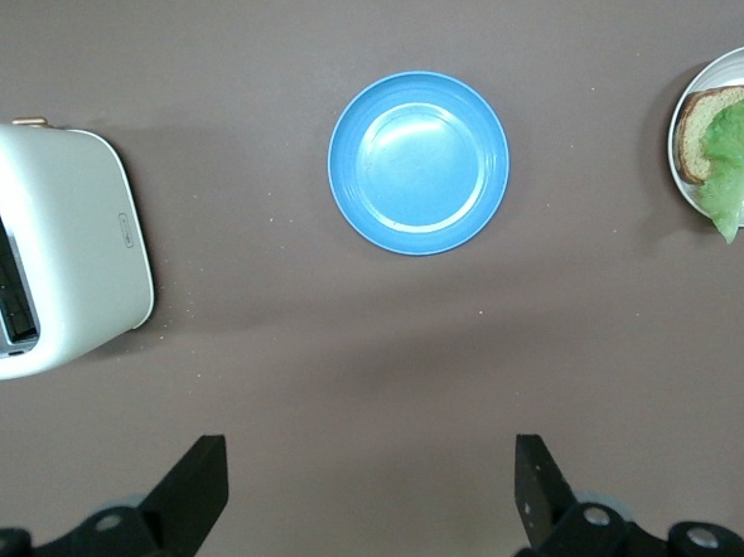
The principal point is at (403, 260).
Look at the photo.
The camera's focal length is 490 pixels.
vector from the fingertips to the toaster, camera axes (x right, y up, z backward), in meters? (-0.286, 0.056, -0.271)
